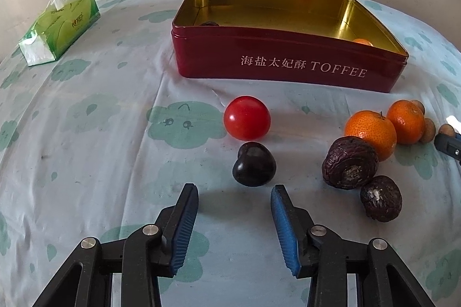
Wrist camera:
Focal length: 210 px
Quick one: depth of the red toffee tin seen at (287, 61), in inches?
The depth is 6.7 in.
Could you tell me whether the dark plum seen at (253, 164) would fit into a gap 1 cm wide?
no
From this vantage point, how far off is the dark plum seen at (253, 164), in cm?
That's 12.0 cm.
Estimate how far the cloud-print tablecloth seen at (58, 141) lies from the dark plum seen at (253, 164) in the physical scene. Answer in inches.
Looks like 6.7 in.
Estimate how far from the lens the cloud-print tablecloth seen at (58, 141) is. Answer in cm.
Estimated at 14.5 cm.
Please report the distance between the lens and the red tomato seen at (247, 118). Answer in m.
Around 0.134 m.
